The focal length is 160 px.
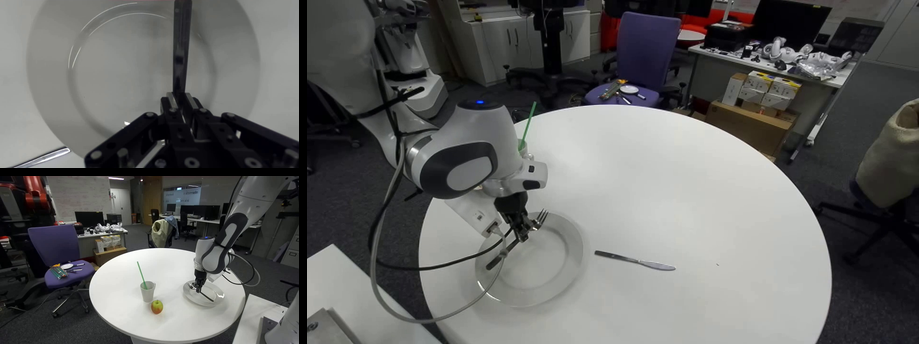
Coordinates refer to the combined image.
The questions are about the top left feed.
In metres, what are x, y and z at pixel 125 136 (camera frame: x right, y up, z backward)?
(-0.013, -0.032, -0.097)

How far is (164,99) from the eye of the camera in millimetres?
153

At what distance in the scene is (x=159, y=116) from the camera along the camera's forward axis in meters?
0.13

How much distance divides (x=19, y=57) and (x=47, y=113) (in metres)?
0.08

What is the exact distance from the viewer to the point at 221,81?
187mm

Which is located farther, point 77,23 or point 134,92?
point 134,92

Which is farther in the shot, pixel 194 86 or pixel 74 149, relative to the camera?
pixel 74 149

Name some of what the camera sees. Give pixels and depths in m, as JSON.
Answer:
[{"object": "fork", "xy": [181, 46], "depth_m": 0.149}, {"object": "plate", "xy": [117, 70], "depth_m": 0.194}]

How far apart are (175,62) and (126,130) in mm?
84

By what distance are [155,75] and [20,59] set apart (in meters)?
0.17

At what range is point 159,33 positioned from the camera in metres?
0.18

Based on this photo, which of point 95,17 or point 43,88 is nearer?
point 95,17

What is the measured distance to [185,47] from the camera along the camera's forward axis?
0.490 feet

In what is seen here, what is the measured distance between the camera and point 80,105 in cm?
21.0

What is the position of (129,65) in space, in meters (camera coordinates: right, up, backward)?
(-0.022, 0.022, -0.192)

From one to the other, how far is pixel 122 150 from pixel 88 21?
145 mm

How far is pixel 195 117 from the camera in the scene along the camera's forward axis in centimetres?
12.5

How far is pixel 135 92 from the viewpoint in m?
0.20
